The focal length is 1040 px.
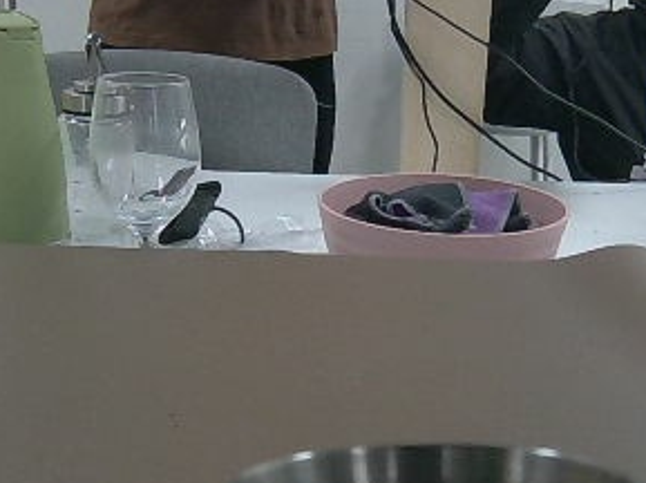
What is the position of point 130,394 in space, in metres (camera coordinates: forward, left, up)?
(0.447, 0.083, -0.066)

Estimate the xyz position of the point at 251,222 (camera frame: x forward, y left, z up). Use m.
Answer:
(1.100, 0.075, 0.020)

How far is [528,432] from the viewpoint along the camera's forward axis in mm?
421

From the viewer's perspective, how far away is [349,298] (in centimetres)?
57.1

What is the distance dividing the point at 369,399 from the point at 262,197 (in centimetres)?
77.2

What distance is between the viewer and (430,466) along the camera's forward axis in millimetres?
145

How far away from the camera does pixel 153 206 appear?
0.717 meters

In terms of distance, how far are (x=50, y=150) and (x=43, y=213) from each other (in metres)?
0.042

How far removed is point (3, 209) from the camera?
2.287 ft

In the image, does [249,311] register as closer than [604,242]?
Yes

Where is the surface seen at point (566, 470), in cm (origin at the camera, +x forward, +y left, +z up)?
(14.8, -3.5, -3.3)

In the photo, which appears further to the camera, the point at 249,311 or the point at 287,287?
the point at 287,287

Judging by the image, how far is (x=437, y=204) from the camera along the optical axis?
0.807 m

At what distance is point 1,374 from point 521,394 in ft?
0.761

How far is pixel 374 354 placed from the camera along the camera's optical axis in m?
0.495

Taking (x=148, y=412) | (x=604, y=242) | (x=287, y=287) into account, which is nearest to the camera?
(x=148, y=412)

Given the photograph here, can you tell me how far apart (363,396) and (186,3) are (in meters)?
1.221

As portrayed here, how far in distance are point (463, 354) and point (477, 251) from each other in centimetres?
23.3

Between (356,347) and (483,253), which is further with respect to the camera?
(483,253)

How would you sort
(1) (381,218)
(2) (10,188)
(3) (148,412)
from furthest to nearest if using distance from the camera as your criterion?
(1) (381,218) → (2) (10,188) → (3) (148,412)

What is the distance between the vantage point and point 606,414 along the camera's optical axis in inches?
17.27

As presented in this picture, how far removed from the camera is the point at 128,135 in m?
0.696

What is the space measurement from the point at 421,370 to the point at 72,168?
458mm
